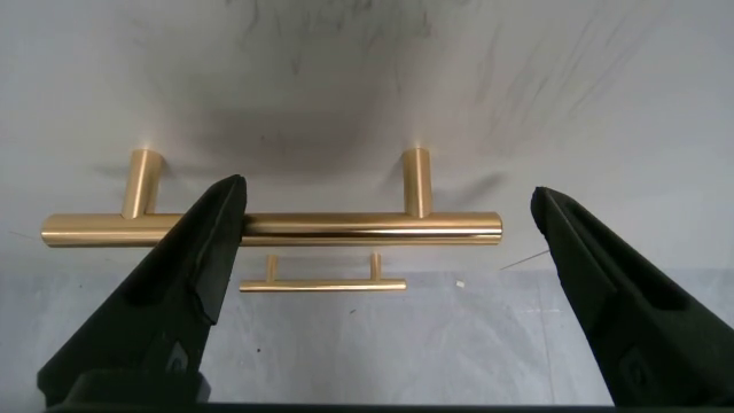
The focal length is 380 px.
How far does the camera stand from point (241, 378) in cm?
49.0

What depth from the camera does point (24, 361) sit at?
0.468 meters

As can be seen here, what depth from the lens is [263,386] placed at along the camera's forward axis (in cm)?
49.1

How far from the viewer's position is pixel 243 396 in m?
0.487

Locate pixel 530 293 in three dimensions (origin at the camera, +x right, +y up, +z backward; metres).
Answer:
(0.236, -0.124, -0.529)

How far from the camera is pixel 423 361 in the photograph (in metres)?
0.511

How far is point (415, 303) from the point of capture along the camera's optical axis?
527 millimetres

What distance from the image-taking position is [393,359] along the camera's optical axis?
20.05 inches

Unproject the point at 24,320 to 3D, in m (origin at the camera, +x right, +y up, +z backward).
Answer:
(-0.433, -0.147, -0.476)

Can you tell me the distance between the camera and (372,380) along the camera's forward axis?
0.503 meters

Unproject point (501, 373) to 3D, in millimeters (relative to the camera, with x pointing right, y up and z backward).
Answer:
(189, -230, -511)

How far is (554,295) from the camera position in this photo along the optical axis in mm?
530
